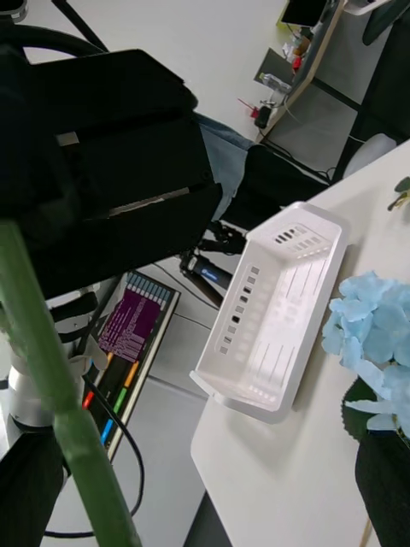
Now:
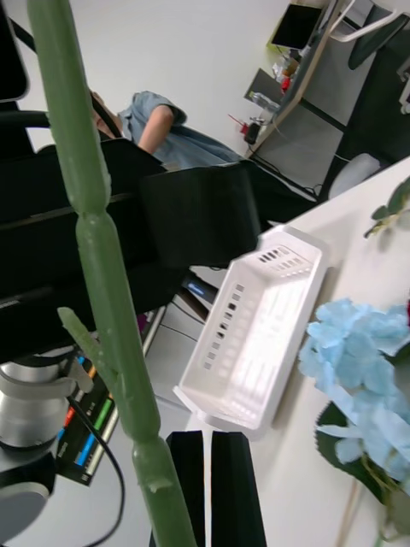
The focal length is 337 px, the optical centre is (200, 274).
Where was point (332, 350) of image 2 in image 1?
[359, 325]
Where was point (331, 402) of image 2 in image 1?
[359, 378]
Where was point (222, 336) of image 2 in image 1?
[238, 320]
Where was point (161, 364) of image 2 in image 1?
[175, 352]
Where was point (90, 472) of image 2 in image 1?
[109, 457]
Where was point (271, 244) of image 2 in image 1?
[287, 222]
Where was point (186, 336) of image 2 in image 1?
[199, 324]
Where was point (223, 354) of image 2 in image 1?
[239, 338]
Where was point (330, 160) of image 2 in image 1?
[345, 141]
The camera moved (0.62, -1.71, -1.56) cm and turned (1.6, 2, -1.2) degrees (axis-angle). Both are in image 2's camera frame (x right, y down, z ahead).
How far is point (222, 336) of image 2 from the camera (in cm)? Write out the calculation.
Match in image 1: (238, 320)
Lens distortion: small
With the camera's turn undone = (238, 320) rotated by (-1.6, -2, 1.2) degrees = (225, 330)
Disparity in y = 330 - 336 = -6 px, too small to triangulate
Depth: about 78.9 cm
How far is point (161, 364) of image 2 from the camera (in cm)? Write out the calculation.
Match in image 1: (175, 352)
Lens distortion: small
With the camera's turn undone = (175, 352) rotated by (-1.6, -2, 1.2) degrees = (161, 362)
Disparity in y = 362 - 364 = -2 px, too small to triangulate
Depth: about 226.2 cm
